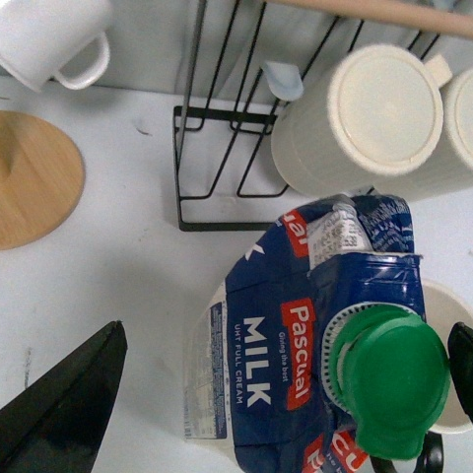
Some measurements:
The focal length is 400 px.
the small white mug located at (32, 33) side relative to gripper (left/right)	left
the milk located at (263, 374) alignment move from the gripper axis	left by 2 mm and down by 39 mm
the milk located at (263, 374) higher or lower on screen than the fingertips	lower
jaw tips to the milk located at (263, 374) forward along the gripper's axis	18 mm
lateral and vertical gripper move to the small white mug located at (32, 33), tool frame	left by 117 mm and up by 62 mm
